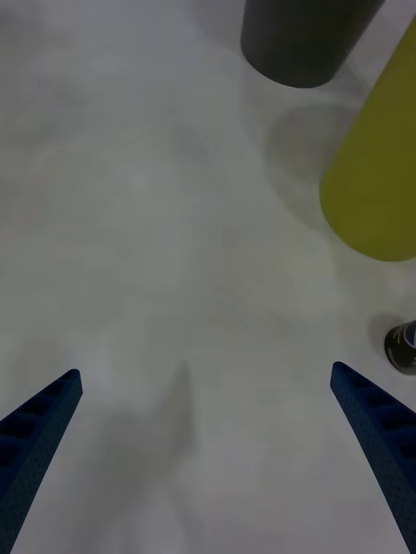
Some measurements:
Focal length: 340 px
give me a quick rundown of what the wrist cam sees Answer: A pale, mostly empty surface with two dark blue ribbed gripper fingers coming in at the bottom corners. A dark grey cylinder and a yellow-green cylinder are partly in view at the upper right. A small dark round item is cut off by the right edge.
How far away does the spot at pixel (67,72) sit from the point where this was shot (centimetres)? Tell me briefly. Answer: Roughly 41.3cm from the viewpoint.
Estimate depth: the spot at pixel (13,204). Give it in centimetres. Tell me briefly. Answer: The spot at pixel (13,204) sits about 33.7cm away.
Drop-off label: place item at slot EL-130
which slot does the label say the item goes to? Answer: It goes to slot EL-130.
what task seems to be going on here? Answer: Unclear, maybe reaching for tabletop objects.
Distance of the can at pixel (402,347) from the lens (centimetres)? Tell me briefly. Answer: Approximately 32.9cm.
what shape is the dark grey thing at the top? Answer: It looks like a cylinder.
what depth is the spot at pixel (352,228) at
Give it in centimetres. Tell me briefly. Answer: 37.3cm.
